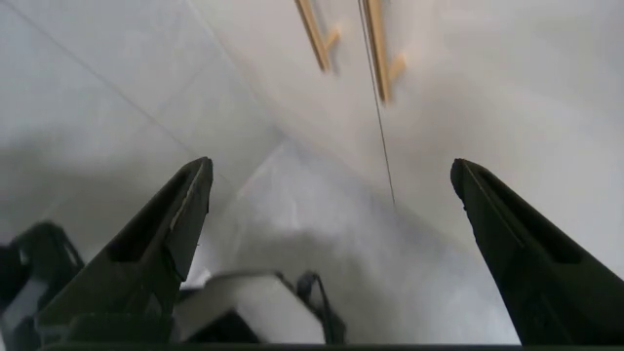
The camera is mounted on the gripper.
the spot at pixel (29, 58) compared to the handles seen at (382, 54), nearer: handles seen at (382, 54)
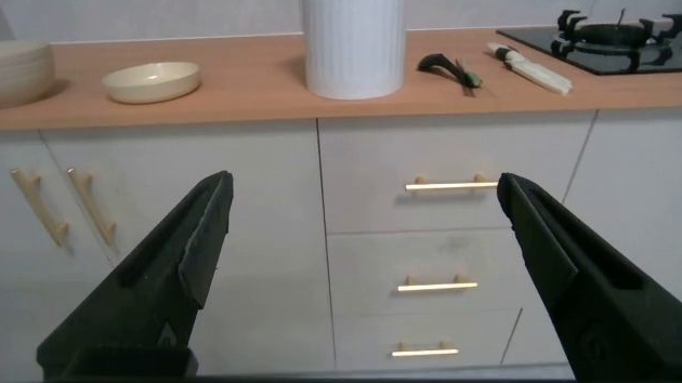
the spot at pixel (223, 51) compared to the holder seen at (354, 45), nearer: holder seen at (354, 45)
